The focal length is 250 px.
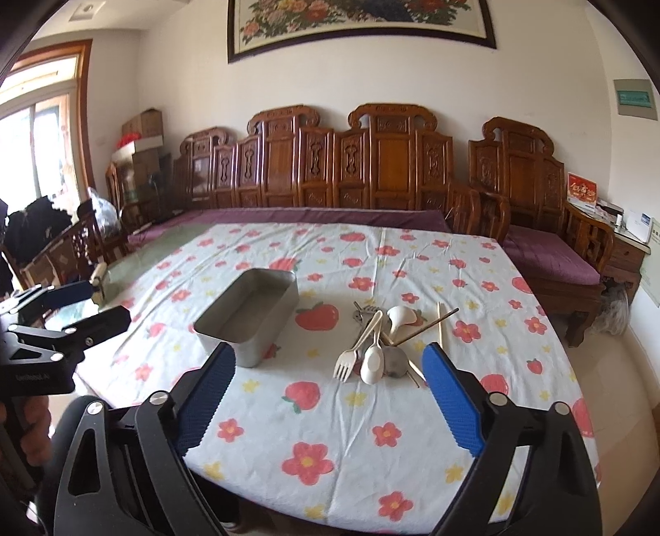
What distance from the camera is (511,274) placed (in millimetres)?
543

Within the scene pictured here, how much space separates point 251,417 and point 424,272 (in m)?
0.476

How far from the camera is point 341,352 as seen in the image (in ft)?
1.255

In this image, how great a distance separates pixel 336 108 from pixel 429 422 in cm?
160.4

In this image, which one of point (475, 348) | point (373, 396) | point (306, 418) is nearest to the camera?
point (306, 418)

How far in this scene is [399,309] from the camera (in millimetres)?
427

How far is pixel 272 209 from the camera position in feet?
4.997

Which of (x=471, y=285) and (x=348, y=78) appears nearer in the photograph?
(x=471, y=285)

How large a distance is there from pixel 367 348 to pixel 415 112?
4.512ft

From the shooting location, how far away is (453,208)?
1.156 metres

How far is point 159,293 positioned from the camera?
55.3cm

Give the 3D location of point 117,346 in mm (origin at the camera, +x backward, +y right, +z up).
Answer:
(-380, -442, -144)

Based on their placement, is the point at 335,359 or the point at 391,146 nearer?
the point at 335,359

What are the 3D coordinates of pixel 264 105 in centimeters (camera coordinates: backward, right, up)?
(-139.0, -43.6, 117.0)

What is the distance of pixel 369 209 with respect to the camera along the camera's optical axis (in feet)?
4.533

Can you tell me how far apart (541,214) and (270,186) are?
1.732 metres

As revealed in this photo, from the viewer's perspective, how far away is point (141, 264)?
72.3cm
